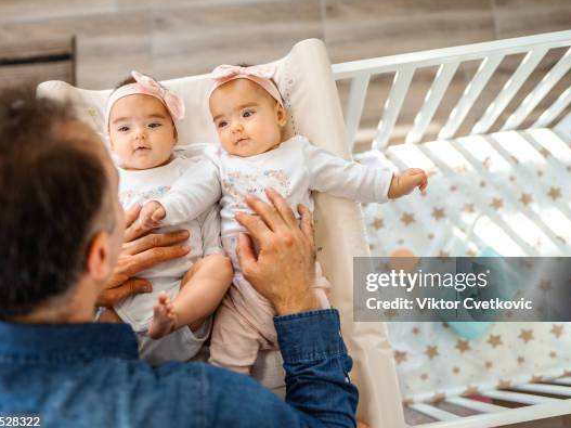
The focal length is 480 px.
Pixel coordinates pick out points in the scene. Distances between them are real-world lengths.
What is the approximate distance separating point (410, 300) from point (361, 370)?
17.4 inches

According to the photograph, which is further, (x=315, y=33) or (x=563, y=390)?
(x=315, y=33)

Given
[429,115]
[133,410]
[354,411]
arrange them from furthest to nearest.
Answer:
[429,115]
[354,411]
[133,410]

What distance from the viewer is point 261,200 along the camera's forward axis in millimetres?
982

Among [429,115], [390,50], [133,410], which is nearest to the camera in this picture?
[133,410]

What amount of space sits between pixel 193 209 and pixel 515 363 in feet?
2.97

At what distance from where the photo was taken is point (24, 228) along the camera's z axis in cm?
52

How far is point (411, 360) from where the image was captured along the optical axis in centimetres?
124

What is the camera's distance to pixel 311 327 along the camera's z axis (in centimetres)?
82

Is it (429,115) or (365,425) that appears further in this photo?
(429,115)

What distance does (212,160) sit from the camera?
108 centimetres

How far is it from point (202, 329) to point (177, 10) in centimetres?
150

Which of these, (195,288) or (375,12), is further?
(375,12)

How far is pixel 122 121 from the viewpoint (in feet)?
3.39

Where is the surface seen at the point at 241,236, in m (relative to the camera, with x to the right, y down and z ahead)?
(-0.09, 0.05, 0.97)

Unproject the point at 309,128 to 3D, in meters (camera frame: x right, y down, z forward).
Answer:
(0.05, -0.19, 1.08)

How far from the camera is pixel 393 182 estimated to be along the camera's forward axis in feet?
3.45

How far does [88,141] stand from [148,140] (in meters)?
0.46

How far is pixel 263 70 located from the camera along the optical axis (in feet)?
3.62

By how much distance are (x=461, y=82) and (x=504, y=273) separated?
0.86 meters

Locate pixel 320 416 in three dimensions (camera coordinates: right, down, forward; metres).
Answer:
(0.05, 0.32, 0.75)

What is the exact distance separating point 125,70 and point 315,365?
153cm

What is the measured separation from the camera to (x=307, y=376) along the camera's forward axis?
788 mm
